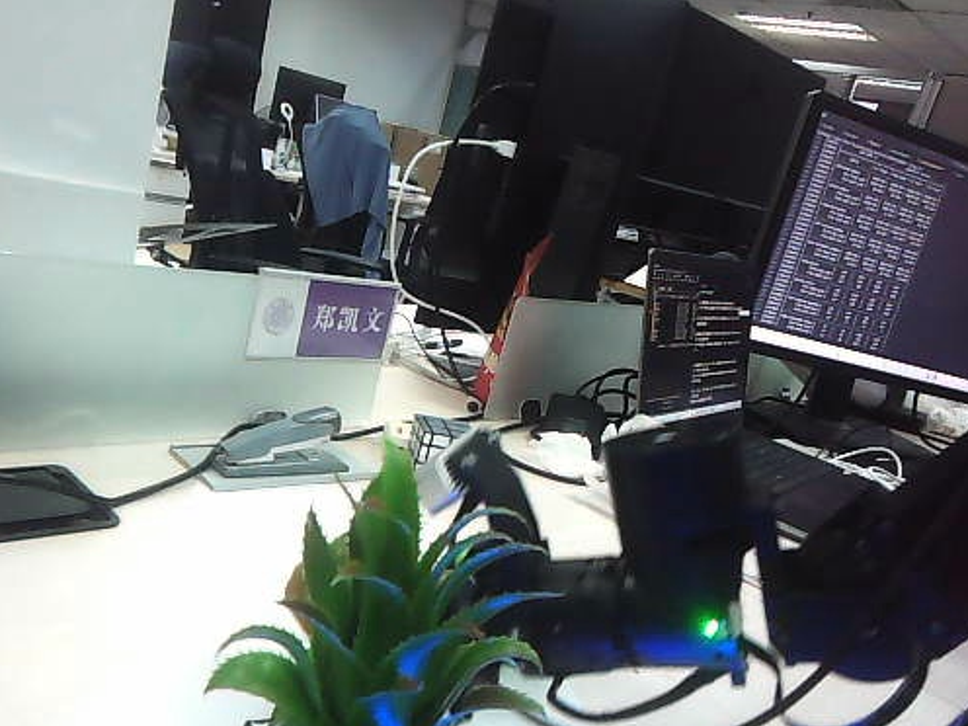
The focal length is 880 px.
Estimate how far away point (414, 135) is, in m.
5.584
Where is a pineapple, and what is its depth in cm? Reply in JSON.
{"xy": [369, 689], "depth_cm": 25.5}
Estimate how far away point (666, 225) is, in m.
1.450
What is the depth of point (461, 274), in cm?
127.3
